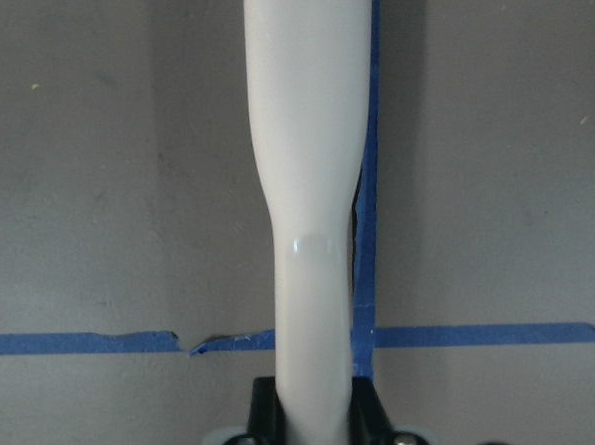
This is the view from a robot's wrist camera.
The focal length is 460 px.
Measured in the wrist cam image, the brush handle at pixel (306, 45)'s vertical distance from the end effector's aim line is 11.7cm up.
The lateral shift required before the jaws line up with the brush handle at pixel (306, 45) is 0.4cm to the left.
